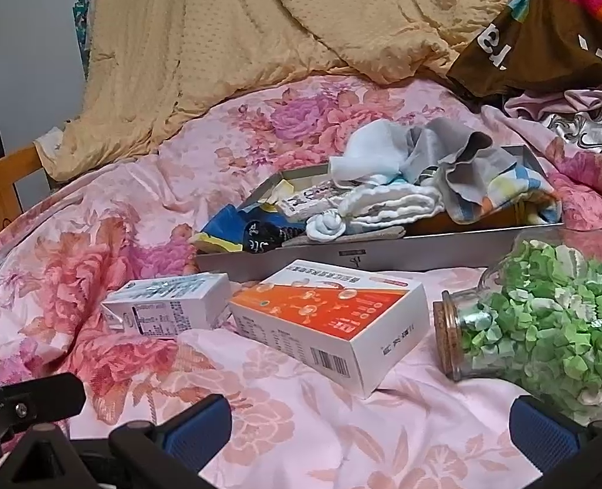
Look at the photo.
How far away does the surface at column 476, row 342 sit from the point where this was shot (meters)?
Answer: Estimated at 0.229 m.
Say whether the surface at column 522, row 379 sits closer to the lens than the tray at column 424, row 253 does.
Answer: Yes
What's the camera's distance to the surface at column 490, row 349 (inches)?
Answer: 8.9 in or so.
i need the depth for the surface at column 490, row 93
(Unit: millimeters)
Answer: 703 mm, roughly.
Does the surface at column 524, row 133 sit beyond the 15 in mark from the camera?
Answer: Yes
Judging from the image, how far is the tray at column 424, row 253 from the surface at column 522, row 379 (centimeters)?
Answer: The distance is about 15.4 cm.
